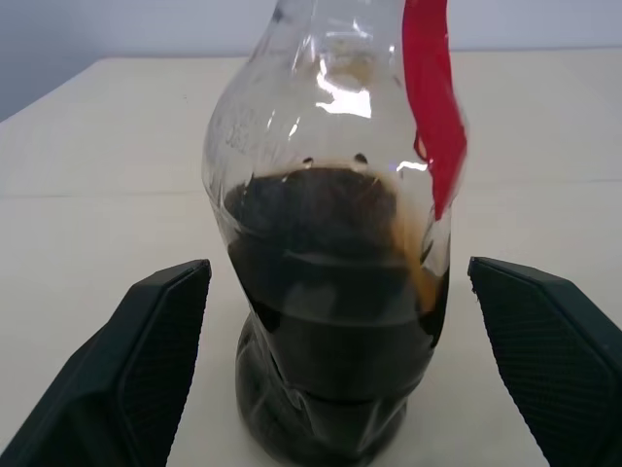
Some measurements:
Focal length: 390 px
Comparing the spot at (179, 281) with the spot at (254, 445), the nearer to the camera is the spot at (179, 281).
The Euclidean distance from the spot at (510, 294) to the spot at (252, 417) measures 8.8cm.
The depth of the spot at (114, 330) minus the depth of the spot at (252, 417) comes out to -5.9cm.
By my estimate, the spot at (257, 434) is 12.4cm from the camera.
